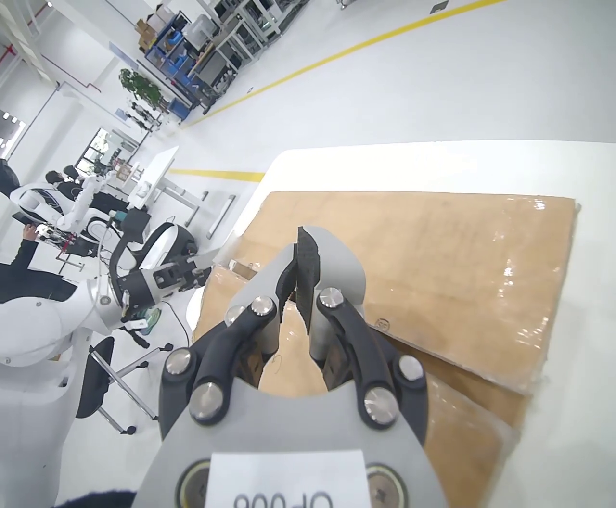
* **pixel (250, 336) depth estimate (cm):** 7.6
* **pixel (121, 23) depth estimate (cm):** 423.7
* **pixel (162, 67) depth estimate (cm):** 476.0
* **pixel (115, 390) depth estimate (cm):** 199.3
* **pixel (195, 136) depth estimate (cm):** 420.7
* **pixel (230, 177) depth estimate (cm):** 242.4
